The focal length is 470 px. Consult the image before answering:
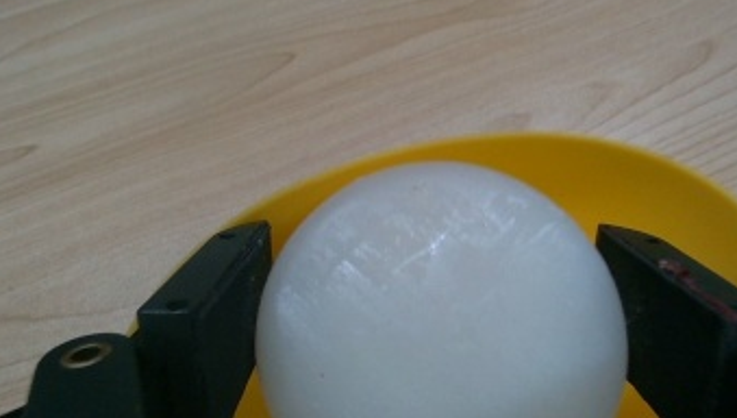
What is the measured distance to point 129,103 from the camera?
0.180 metres

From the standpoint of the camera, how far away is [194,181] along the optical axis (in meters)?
0.164

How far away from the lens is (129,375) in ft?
0.199

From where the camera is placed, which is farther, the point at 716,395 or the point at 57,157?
the point at 57,157

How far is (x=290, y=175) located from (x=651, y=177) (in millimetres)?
109

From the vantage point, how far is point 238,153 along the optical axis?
0.168 meters

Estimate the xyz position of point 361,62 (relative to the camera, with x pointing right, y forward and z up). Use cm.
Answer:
(-0.2, 18.4, 5.6)

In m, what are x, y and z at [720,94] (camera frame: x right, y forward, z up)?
(0.131, 0.172, 0.043)

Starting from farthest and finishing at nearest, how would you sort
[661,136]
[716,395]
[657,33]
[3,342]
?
[657,33], [661,136], [3,342], [716,395]

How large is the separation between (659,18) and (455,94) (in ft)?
0.307

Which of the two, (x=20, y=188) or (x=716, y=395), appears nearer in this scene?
(x=716, y=395)

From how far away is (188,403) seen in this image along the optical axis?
6.8cm

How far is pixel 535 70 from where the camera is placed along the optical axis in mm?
180

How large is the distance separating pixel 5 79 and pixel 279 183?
118 millimetres

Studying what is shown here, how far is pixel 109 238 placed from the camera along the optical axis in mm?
156

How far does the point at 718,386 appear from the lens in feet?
0.210

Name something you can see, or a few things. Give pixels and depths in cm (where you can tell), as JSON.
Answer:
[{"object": "bowl", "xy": [709, 214], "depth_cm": 9.7}, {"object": "white ball", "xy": [440, 327]}]

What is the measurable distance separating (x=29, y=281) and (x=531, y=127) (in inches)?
6.86
